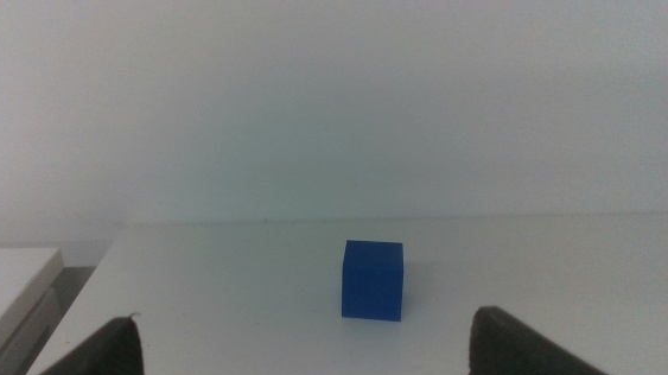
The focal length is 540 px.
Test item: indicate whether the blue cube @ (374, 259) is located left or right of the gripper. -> right
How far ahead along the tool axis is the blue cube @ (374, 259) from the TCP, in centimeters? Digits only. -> 30.9
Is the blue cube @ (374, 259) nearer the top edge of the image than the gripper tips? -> yes
